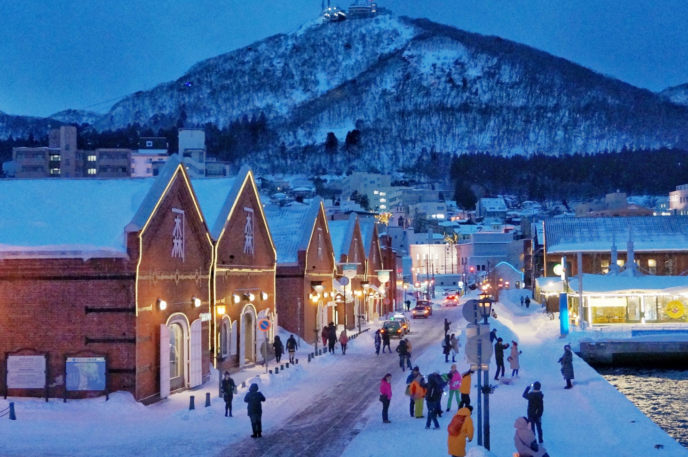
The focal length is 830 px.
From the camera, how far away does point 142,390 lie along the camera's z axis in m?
24.9

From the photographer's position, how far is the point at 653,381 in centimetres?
4340

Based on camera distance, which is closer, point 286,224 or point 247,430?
point 247,430

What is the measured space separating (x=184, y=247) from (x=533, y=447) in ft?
54.0

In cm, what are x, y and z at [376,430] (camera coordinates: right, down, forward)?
(84, 516, 2162)

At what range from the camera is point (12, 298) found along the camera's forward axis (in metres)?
24.4

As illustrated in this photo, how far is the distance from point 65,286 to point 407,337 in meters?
33.5

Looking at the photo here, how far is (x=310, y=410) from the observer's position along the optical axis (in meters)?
25.1

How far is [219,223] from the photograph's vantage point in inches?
1327

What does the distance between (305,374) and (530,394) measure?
16.0 metres

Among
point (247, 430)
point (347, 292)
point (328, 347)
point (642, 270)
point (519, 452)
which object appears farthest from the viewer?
point (642, 270)

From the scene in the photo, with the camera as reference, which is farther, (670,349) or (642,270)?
(642,270)

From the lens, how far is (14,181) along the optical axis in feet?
96.5

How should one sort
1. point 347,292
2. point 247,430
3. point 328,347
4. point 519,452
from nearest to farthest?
point 519,452 → point 247,430 → point 328,347 → point 347,292

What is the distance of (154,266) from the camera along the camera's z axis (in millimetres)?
26383

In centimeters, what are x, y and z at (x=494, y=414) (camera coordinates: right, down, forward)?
(414, 512, 2327)

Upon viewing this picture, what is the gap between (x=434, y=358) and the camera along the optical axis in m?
39.7

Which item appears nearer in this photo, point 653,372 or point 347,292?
point 653,372

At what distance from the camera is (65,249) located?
24.4m

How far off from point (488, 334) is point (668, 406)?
2199cm

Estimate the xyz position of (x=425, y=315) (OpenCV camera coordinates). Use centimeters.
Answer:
(763, 814, 7908)

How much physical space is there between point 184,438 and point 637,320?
43391mm

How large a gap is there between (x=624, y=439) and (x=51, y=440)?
44.0 feet
